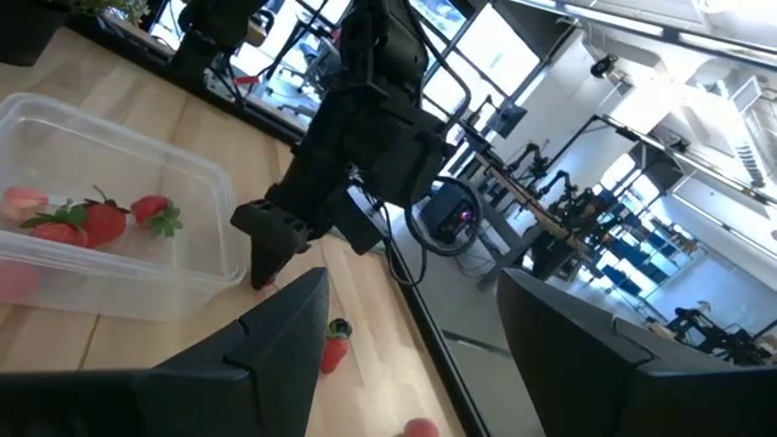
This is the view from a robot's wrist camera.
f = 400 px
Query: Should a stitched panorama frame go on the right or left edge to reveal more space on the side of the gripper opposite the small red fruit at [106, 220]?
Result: Right.
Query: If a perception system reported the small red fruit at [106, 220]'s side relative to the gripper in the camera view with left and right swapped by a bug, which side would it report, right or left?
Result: Right.
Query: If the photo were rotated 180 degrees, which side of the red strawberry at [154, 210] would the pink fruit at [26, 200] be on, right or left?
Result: Right.
